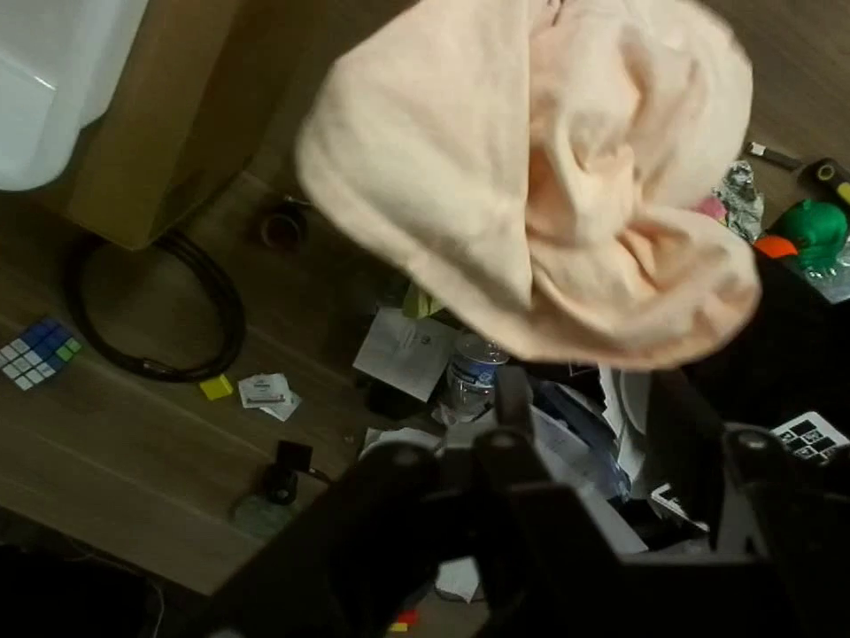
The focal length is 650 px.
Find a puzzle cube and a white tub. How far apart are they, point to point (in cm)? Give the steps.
Puzzle cube: pixel (38, 353), depth: about 78.2 cm
White tub: pixel (11, 60), depth: about 40.4 cm
Gap across the image: about 30.8 cm
Depth gap = 78.2 - 40.4 = 37.8 cm
Total distance = sqrt(gap across the image^2 + depth gap^2) = sqrt(30.8^2 + 37.8^2) = 48.8 cm
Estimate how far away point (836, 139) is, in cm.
67.5
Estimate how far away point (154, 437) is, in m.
0.911
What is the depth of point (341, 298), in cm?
78.6
